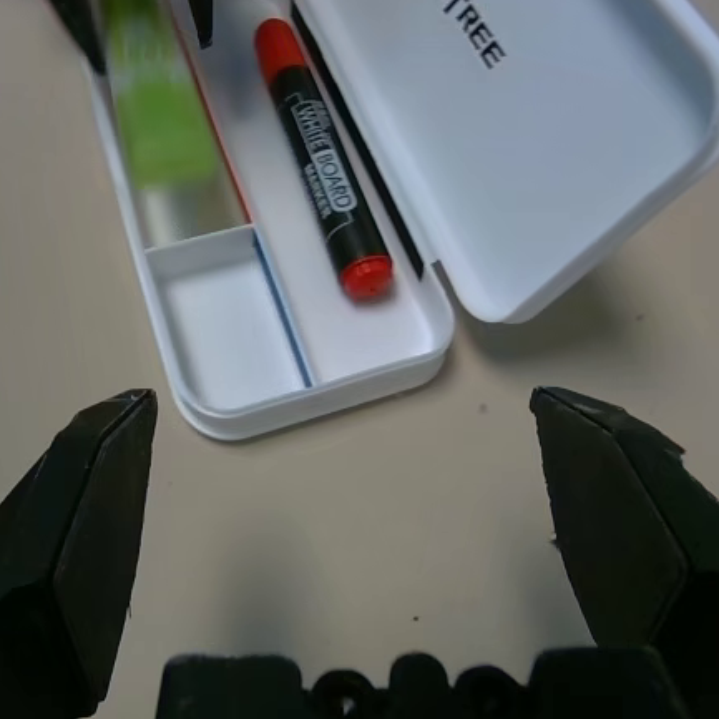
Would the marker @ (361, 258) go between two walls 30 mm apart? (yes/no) Yes
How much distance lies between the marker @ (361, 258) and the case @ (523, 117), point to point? Straight line: 61 mm.
